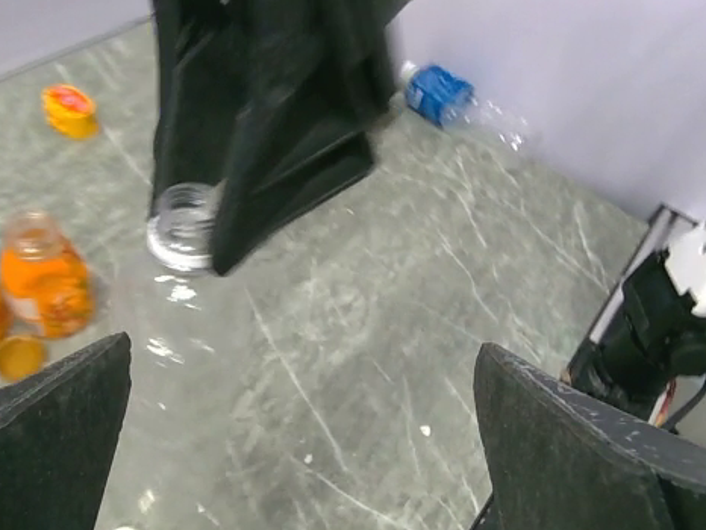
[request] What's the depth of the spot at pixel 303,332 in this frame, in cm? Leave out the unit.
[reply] 55.5
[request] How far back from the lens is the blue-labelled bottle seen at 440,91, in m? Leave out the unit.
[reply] 0.774
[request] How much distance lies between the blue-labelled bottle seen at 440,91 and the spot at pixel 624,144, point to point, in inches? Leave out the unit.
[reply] 9.4
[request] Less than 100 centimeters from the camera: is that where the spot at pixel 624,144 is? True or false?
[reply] true
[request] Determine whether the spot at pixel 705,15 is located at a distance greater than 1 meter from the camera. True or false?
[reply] false
